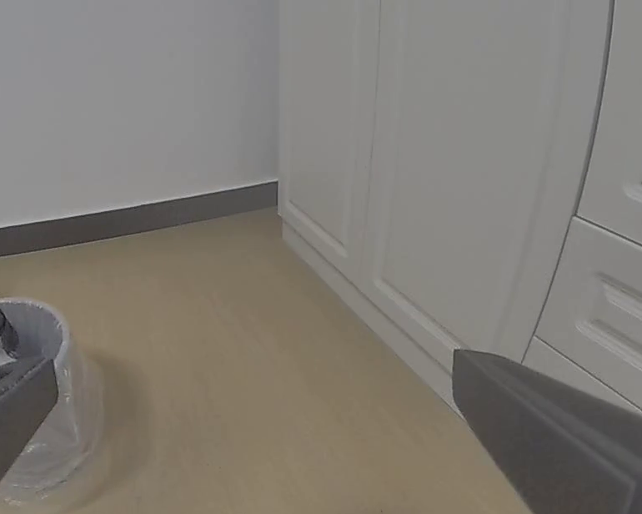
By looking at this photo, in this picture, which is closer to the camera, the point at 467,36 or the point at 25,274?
the point at 467,36

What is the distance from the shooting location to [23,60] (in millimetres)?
845

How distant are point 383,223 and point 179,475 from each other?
56.6cm

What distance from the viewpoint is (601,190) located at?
459 mm

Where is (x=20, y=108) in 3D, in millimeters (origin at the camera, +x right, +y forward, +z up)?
(-778, 900, 355)

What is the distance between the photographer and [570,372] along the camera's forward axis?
0.56 metres

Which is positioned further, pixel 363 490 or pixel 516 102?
pixel 363 490

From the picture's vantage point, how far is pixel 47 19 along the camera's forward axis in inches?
32.53

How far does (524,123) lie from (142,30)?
965 mm

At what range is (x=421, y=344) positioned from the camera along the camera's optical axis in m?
0.83

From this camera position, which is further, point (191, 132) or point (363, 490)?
point (191, 132)

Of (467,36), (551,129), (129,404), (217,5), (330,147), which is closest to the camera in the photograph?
(551,129)

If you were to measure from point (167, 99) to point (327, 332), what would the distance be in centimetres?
75.9

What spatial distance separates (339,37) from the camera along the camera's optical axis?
789mm

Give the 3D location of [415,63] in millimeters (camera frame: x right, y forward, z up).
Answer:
(161, 647, 301)

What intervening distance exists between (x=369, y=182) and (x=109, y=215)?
2.631 ft

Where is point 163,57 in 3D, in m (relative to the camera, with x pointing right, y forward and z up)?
(-0.426, 1.040, 0.535)

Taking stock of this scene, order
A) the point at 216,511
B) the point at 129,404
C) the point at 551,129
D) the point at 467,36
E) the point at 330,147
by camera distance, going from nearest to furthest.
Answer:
the point at 551,129
the point at 467,36
the point at 216,511
the point at 129,404
the point at 330,147

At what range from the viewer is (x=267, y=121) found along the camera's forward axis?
1311 millimetres

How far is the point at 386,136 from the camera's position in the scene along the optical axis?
762 millimetres

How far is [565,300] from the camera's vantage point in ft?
1.78

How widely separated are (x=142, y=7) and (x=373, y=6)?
2.172ft

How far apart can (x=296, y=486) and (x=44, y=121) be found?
3.372 feet
